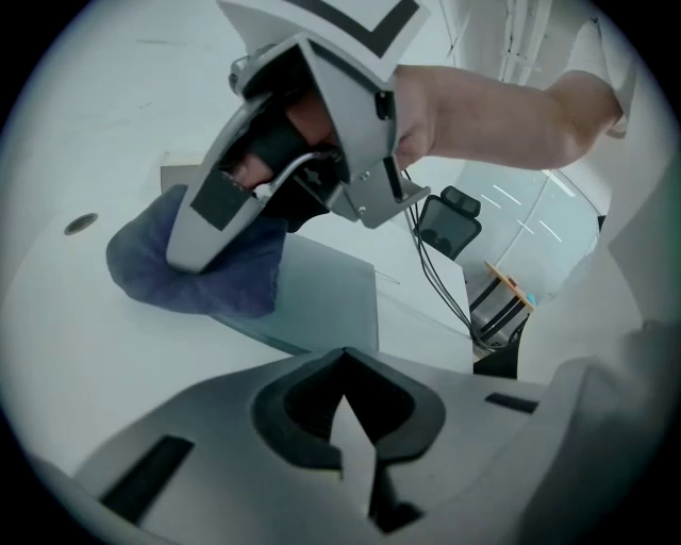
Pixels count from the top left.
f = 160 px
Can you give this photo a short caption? A hand-operated gripper holds a dark blue cloth over a white table.
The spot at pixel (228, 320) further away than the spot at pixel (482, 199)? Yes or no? No
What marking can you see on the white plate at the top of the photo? It has a thick black band that bends at a corner.
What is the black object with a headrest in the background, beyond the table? An office chair
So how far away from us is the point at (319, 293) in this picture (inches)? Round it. 6 inches
